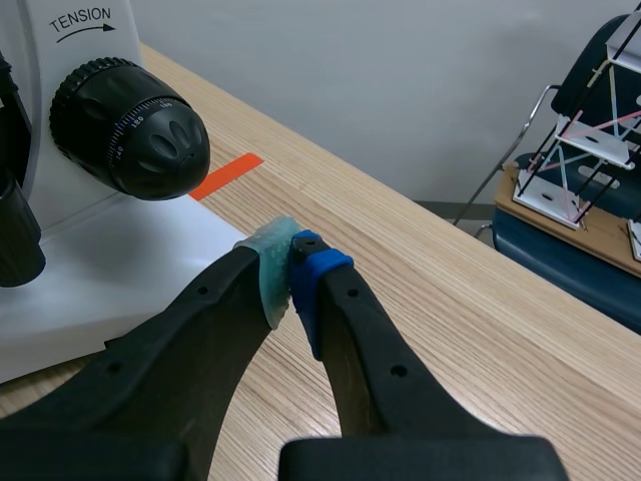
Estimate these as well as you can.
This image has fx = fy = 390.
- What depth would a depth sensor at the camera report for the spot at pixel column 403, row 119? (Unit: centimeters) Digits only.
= 111.5
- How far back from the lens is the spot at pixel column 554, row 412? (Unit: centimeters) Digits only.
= 26.5
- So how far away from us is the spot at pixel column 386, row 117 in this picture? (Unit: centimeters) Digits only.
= 110.0
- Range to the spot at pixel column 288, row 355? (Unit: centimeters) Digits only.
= 25.8
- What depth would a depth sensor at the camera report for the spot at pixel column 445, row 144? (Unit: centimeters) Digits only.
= 120.2
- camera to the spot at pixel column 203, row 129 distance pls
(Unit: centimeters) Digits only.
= 17.8
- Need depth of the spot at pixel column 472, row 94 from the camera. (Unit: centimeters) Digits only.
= 108.2
